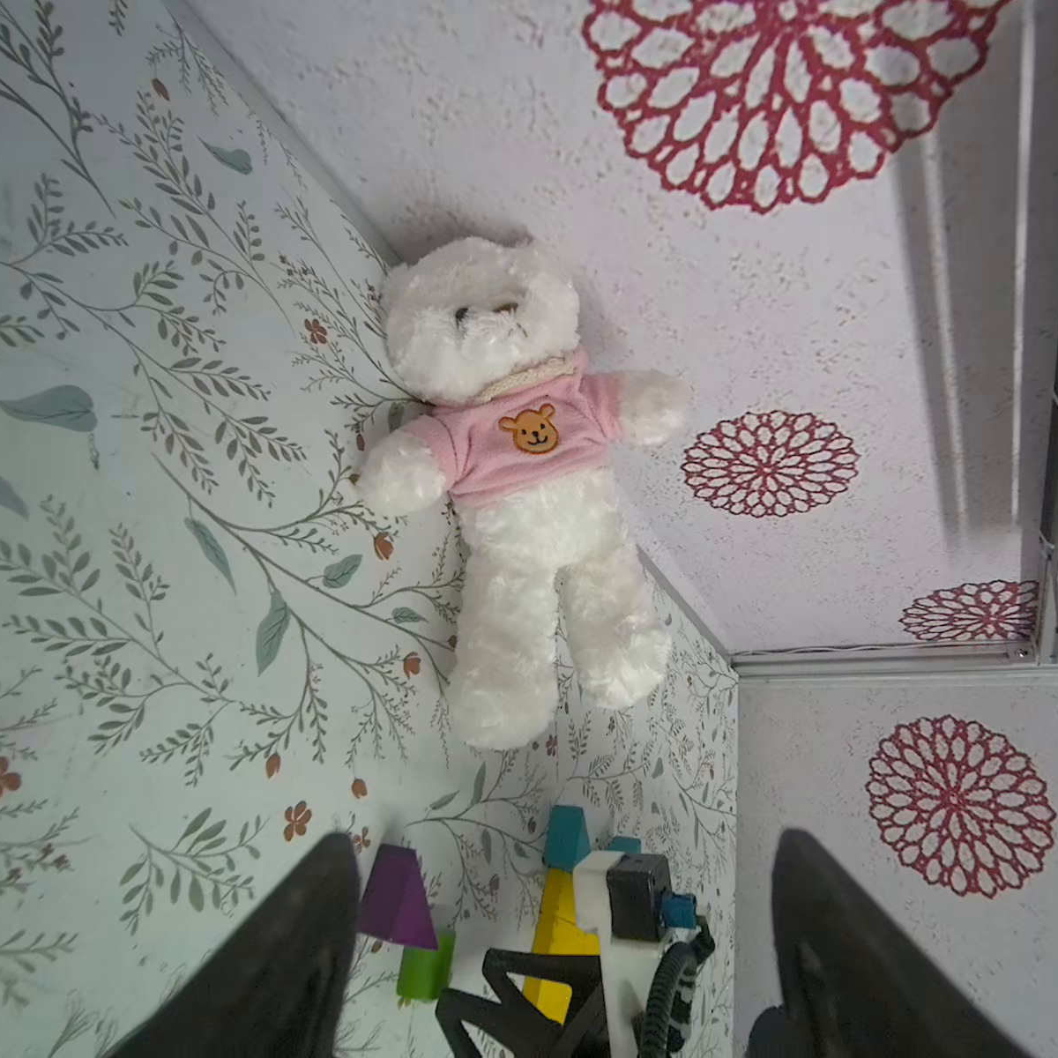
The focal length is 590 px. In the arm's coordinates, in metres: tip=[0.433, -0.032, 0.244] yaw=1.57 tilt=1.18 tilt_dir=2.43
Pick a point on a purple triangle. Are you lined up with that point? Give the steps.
Purple triangle: at (395, 916)
Spot straight below the gripper: (575, 858)
Gap right in the image ≈ 0.158 m, after correcting for the viewing angle (in raw pixels, the point is left of the landing spot)
Gap up in the image ≈ -0.071 m
Image right, in the arm's axes = (cos(yaw), sin(yaw)) = (cos(1.57), sin(1.57)) = (0.001, 1.000)
Image up, in the arm's axes = (-sin(yaw), cos(yaw)) = (-1.000, 0.001)
Move = gap right · image right + gap up · image up = 0.158 · (0.001, 1.000) + (-0.071) · (-1.000, 0.001) = (0.071, 0.158) m
New position = tip + move = (0.433, -0.032) + (0.071, 0.158) = (0.504, 0.126) m
Length of the move = √(0.071² + 0.158²) = 0.173 m
Lined up (within 0.02 m)? 0.173 ≥ 0.02, so no
